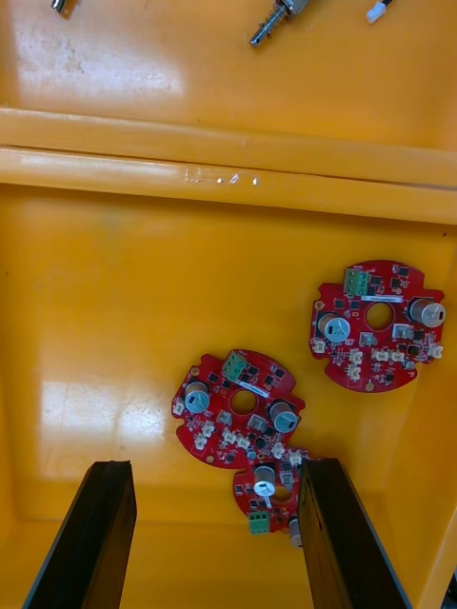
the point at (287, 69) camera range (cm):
20.7
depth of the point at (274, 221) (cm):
23.4
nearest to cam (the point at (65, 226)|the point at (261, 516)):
point at (65, 226)
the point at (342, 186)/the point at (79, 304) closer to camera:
point at (342, 186)
